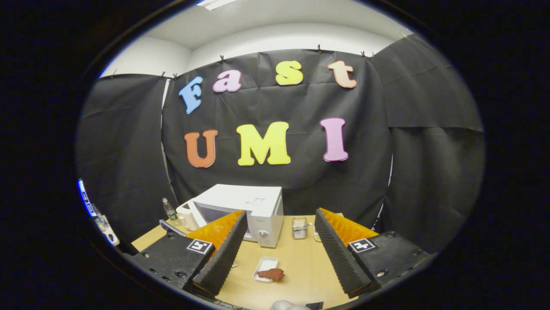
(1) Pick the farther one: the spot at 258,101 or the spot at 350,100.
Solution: The spot at 258,101 is farther.
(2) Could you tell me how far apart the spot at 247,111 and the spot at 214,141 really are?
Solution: ~33.8 cm
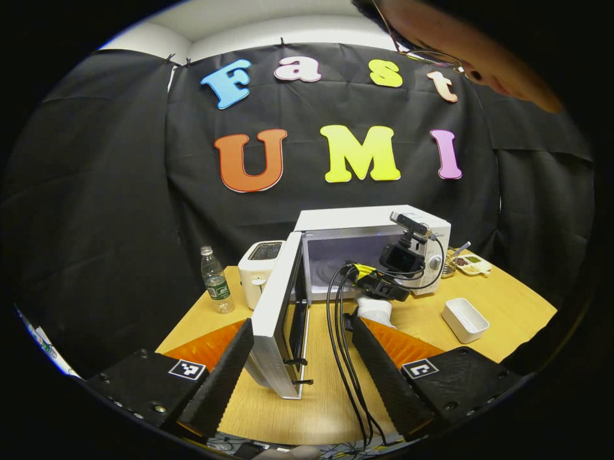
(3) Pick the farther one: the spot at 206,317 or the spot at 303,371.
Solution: The spot at 206,317 is farther.
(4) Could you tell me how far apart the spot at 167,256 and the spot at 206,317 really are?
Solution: ~41.2 cm
